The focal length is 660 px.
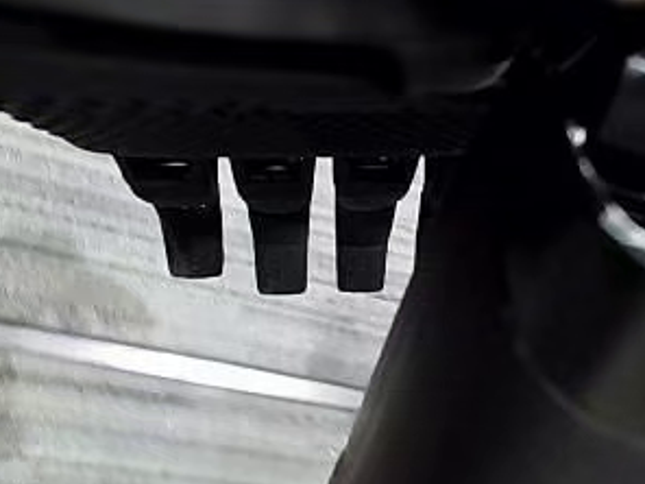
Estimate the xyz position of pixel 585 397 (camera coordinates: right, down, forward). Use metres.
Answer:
(0.028, 0.017, 0.070)

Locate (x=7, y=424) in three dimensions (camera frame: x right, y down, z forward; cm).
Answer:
(-26.0, 15.0, 56.3)

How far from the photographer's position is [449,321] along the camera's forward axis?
81mm

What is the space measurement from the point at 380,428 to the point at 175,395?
0.537m

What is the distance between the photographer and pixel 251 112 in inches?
3.10

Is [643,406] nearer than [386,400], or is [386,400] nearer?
[643,406]

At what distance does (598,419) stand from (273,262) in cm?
11.1

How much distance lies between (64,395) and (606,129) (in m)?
0.586

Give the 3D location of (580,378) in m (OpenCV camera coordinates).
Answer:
(0.027, 0.014, 0.069)

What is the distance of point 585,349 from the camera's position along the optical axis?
0.220ft

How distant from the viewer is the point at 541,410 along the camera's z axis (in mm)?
73

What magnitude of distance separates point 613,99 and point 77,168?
60.7 centimetres

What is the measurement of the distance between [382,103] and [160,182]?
0.060 metres

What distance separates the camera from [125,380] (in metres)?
0.595

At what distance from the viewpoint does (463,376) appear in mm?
78

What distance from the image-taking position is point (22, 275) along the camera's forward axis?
58.7cm

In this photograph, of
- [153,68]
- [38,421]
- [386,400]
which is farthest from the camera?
[38,421]

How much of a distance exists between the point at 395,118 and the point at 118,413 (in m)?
0.563

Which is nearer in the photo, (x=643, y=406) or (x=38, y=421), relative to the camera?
(x=643, y=406)

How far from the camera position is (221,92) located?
7.1 centimetres

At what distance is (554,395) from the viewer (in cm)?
7.1

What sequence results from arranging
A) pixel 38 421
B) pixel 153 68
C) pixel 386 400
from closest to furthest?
pixel 153 68, pixel 386 400, pixel 38 421

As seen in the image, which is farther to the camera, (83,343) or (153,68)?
(83,343)
